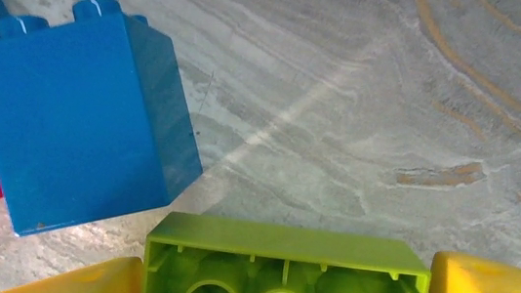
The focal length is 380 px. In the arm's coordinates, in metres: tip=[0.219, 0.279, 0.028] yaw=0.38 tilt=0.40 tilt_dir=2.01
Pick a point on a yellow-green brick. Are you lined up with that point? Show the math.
Yellow-green brick: pixel (283, 251)
Where the gripper would land: (288, 273)
Offset right in the picture ≈ -0.001 m
Offset up in the picture ≈ 0.008 m
Picture right, in the arm's axes = (cos(yaw), sin(yaw)) = (cos(0.38), sin(0.38)) = (0.929, 0.371)
Picture up, in the arm's axes = (-sin(yaw), cos(yaw)) = (-0.371, 0.929)
Move = offset right · picture right + offset up · picture up = -0.001 · (0.929, 0.371) + 0.008 · (-0.371, 0.929) = (-0.004, 0.007) m
Goal = tip + move = (0.219, 0.279) + (-0.004, 0.007) = (0.215, 0.286) m
Distance to move = √((-0.004)² + 0.007²) = 0.008 m
Lined up (within 0.02 m)? 0.008 < 0.02, so yes
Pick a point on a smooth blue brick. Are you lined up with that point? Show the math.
Smooth blue brick: pixel (78, 129)
Where the gripper would land: (288, 273)
Offset right in the picture ≈ -0.039 m
Offset up in the picture ≈ 0.037 m
Picture right, in the arm's axes = (cos(yaw), sin(yaw)) = (cos(0.38), sin(0.38)) = (0.929, 0.371)
Picture up, in the arm's axes = (-sin(yaw), cos(yaw)) = (-0.371, 0.929)
Move = offset right · picture right + offset up · picture up = -0.039 · (0.929, 0.371) + 0.037 · (-0.371, 0.929) = (-0.050, 0.020) m
Goal = tip + move = (0.219, 0.279) + (-0.050, 0.020) = (0.169, 0.299) m
Distance to move = √((-0.050)² + 0.020²) = 0.054 m
Lined up (within 0.02 m)? 0.054 ≥ 0.02, so no
